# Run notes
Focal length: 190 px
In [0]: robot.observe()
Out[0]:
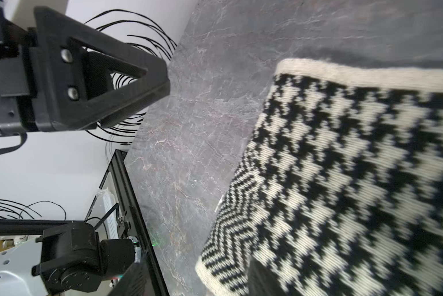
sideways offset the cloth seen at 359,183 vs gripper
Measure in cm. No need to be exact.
right 12 centimeters
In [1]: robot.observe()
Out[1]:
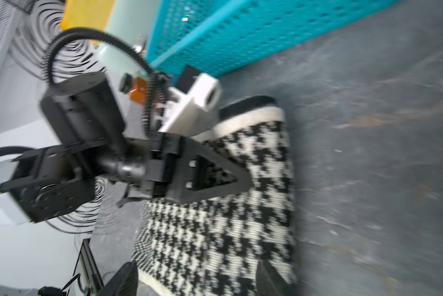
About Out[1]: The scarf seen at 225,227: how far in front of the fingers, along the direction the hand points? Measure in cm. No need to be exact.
9 centimeters
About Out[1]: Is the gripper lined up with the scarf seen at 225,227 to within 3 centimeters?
no
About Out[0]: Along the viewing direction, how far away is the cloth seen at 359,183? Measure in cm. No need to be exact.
15 centimeters
